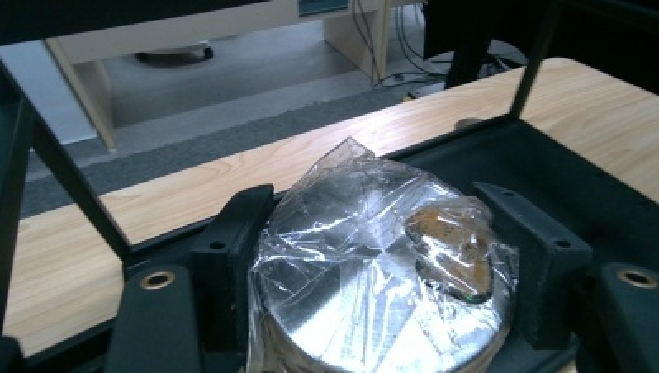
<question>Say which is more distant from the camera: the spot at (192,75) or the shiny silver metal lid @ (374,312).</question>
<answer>The spot at (192,75)</answer>
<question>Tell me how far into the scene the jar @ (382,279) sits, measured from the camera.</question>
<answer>7.2 cm</answer>
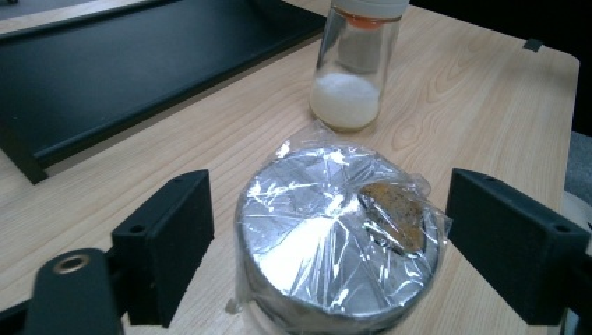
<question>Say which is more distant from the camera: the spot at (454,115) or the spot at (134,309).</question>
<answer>The spot at (454,115)</answer>
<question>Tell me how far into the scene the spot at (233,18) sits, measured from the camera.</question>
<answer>43.8 cm</answer>
